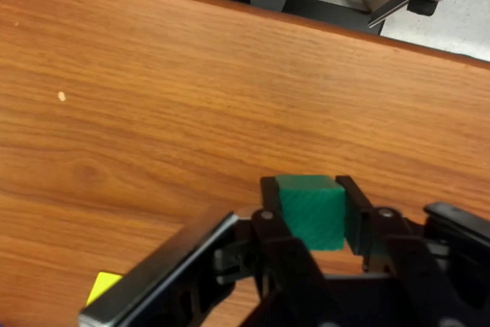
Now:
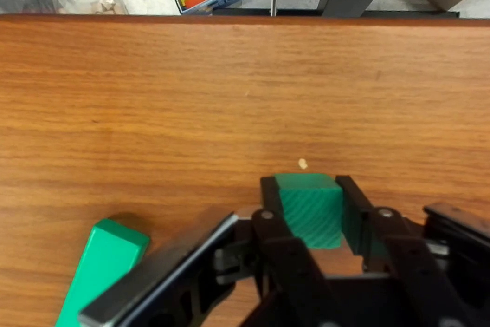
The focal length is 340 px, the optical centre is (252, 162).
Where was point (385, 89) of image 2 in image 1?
[139, 39]
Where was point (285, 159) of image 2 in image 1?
[50, 85]
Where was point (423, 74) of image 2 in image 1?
[172, 32]
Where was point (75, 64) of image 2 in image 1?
out of view
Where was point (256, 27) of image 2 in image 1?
out of view
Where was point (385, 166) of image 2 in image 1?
[135, 106]
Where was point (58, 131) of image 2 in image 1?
out of view
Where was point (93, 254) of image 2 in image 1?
out of view
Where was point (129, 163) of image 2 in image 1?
out of view
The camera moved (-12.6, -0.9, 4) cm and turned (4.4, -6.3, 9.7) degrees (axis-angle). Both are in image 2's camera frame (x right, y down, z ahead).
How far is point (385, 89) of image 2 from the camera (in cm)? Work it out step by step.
Match in image 1: (139, 39)
Lens distortion: small
Without the rotation = (139, 39) rotated by (-4.4, 6.3, -9.7) degrees = (165, 88)
Disparity in x = 165 - 385 = -220 px
Pixels from centre = 165 - 252 = -87 px
Depth = (focal length * move right - pixels from centre * move ahead) / disparity = (340 * (-12.6) - (-87) * 4) / (-220) = (-4284 - (-348)) / (-220) = -3936 / (-220) = 17.9 cm
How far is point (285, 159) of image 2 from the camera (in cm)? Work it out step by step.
Match in image 1: (50, 85)
Lens distortion: small
Without the rotation = (50, 85) rotated by (-4.4, 6.3, -9.7) degrees = (92, 145)
Disparity in x = 92 - 285 = -193 px
Pixels from centre = 92 - 252 = -160 px
Depth = (focal length * move right - pixels from centre * move ahead) / disparity = (340 * (-12.6) - (-160) * 4) / (-193) = (-4284 - (-640)) / (-193) = -3644 / (-193) = 18.9 cm
